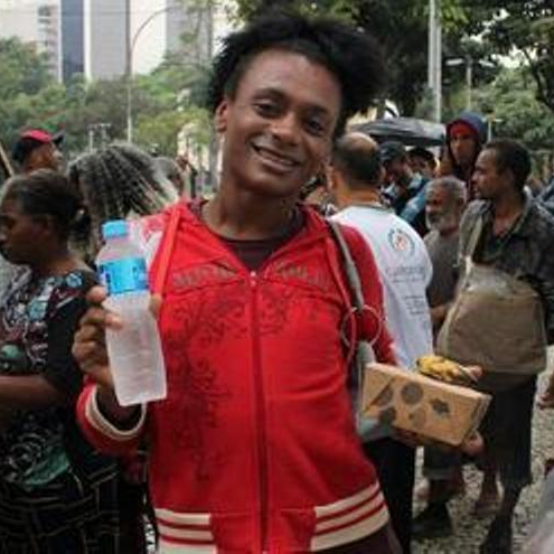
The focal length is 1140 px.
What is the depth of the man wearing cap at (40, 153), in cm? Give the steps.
Opposite edges: (11, 152), (60, 152)
Physical size ~ 29.0 cm
Size in the image = 60 - 11 = 49 px
Depth = focal length * physical size / size in the image = 1140 * 29.0 / 49 = 674.7 cm
